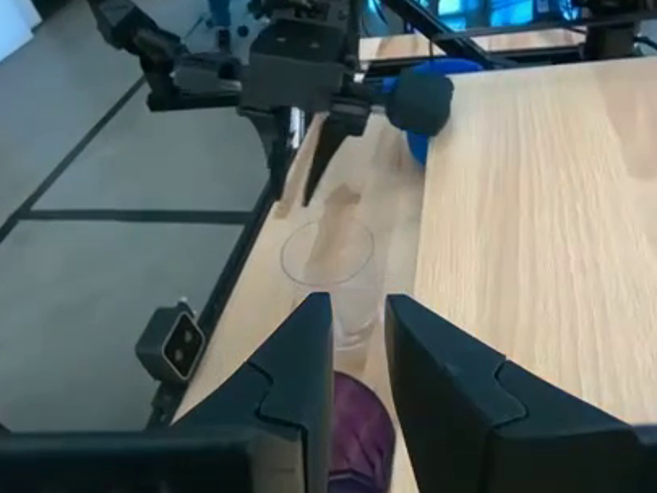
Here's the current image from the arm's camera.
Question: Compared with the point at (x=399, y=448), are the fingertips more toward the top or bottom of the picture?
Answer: The fingertips are nearer the top of the picture than the point at (x=399, y=448).

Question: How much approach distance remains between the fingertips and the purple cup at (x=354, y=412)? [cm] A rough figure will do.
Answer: About 13 cm along the axis.

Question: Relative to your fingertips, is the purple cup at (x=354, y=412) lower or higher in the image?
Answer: In the image, the purple cup at (x=354, y=412) appears lower than the fingertips.

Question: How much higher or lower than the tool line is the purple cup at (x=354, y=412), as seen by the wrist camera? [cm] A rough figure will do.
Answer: Around 13 cm down, I think.

